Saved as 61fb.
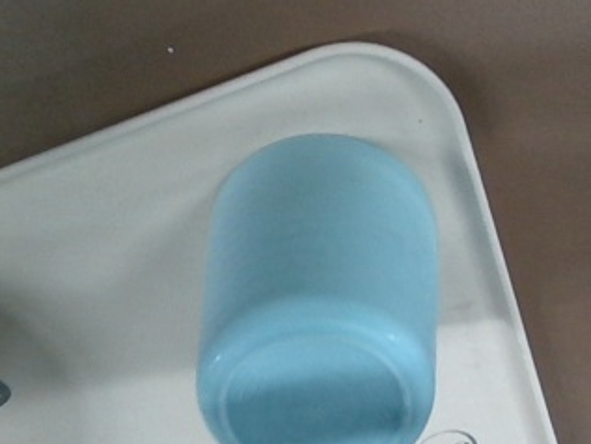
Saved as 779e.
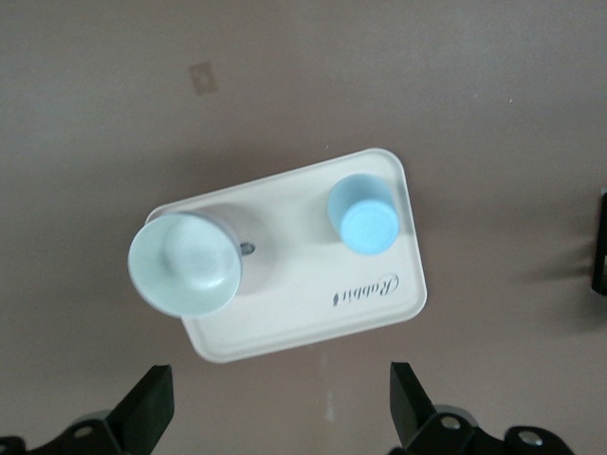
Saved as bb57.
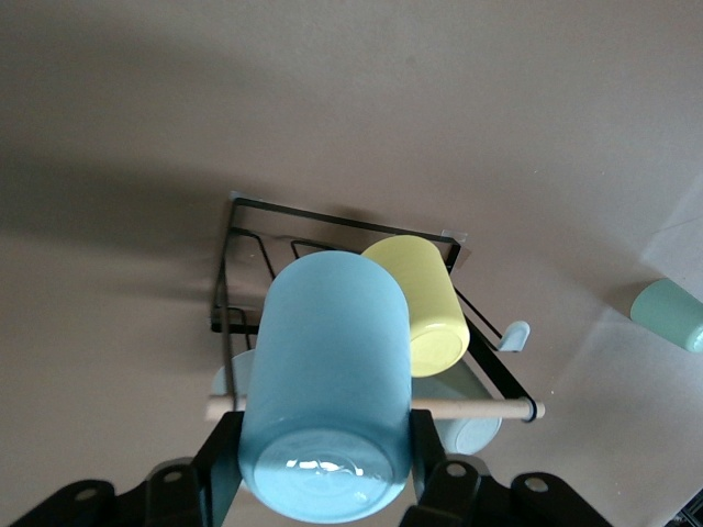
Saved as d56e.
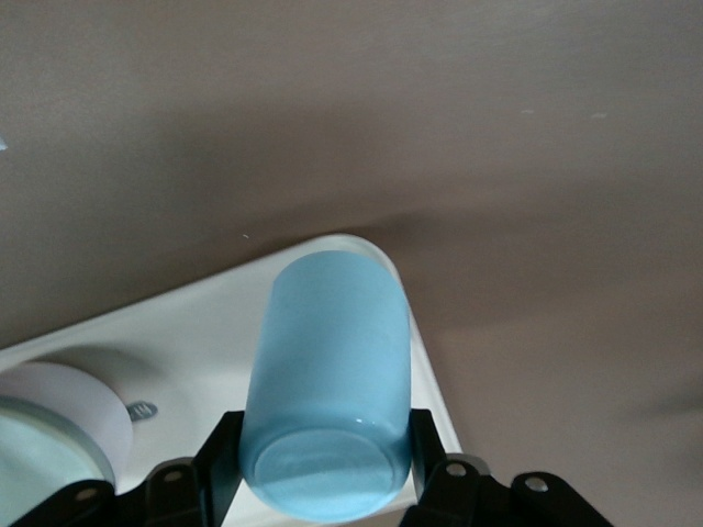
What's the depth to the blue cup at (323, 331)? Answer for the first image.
About 15.8 centimetres from the camera.
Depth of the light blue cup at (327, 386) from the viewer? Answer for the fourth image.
Estimated at 13.2 centimetres.
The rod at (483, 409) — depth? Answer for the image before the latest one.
The camera is 28.8 centimetres from the rod at (483, 409).
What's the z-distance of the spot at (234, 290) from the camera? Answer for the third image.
Close to 40.0 centimetres.
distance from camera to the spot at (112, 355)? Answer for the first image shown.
Depth: 26.7 centimetres.
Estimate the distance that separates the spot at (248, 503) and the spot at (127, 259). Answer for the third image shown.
That's roughly 37.4 centimetres.
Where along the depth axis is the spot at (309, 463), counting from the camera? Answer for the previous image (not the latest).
Approximately 13.0 centimetres.
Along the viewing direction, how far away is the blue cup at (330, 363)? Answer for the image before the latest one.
I'd estimate 14.2 centimetres.
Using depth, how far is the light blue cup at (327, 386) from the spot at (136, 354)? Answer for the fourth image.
I'd say 19.9 centimetres.
